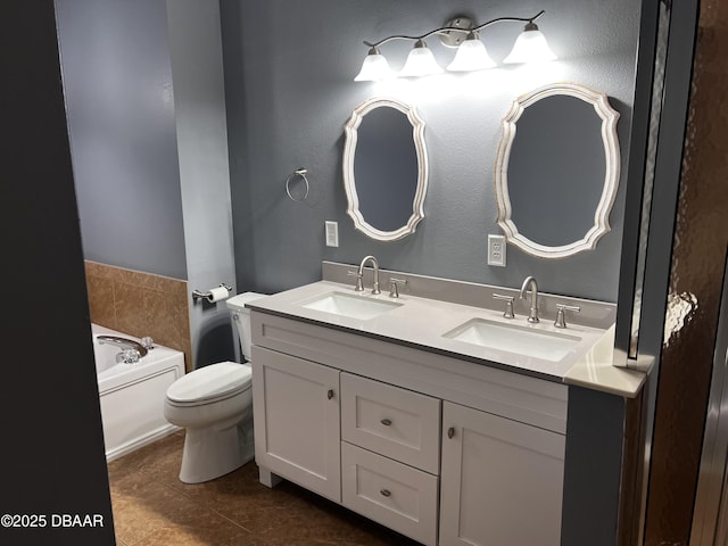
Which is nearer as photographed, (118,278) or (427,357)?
(427,357)

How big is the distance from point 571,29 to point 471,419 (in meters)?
1.36

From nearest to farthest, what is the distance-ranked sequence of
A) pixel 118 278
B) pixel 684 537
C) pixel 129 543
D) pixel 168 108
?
pixel 684 537 < pixel 129 543 < pixel 168 108 < pixel 118 278

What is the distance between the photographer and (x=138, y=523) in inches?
90.8

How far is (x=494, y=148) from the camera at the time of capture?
215 cm

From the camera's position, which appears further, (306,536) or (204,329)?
(204,329)

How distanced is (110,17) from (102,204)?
1.05m

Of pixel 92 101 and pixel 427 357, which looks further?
pixel 92 101

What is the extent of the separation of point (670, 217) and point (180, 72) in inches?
95.9

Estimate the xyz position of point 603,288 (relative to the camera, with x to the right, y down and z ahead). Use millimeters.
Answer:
(859, 55, 2000)

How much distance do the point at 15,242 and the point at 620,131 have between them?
1.94m

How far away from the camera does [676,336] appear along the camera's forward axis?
115 centimetres

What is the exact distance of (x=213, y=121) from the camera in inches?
117

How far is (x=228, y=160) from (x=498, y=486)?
217cm

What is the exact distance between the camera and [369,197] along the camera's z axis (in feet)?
8.39

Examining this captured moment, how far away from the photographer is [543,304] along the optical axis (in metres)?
2.12

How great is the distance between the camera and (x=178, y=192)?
2900mm

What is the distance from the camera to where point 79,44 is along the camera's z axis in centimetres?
321

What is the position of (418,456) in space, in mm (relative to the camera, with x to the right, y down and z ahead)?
(188, 640, 1942)

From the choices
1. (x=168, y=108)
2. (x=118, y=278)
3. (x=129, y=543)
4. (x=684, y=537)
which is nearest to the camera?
(x=684, y=537)

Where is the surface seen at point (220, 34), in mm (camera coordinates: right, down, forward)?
(-756, -1252, 2928)

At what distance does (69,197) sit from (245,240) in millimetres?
2796

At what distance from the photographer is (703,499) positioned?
3.77 ft
